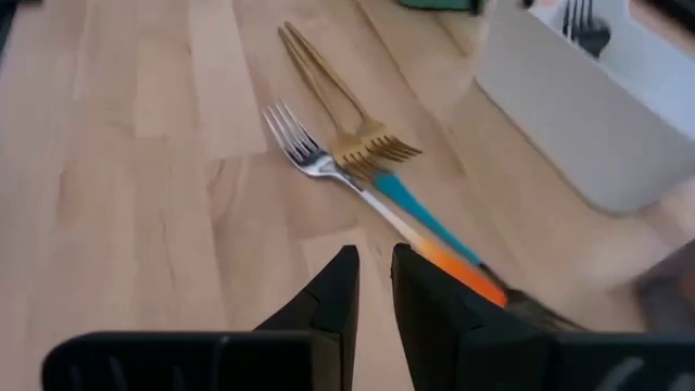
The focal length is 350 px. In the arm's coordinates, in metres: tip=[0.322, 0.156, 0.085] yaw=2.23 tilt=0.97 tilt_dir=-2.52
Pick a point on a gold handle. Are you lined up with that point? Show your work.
Gold handle: pixel (300, 60)
Going straight down, the gripper lands at: (355, 338)
Error right in the picture: about -0.047 m
Error up in the picture: about 0.241 m
Picture right, in the arm's axes = (cos(yaw), sin(yaw)) = (cos(2.23), sin(2.23)) = (-0.612, 0.790)
Picture up, in the arm's axes = (-sin(yaw), cos(yaw)) = (-0.790, -0.612)
Move = error right * picture right + error up * picture up = -0.047 * (-0.612, 0.790) + 0.241 * (-0.790, -0.612) = (-0.162, -0.185) m
New position = tip + move = (0.322, 0.156) + (-0.162, -0.185) = (0.160, -0.029) m
Length of the move = sqrt((-0.162)^2 + (-0.185)^2) = 0.246 m
Lined up (within 0.02 m)? 0.246 >= 0.02, so no
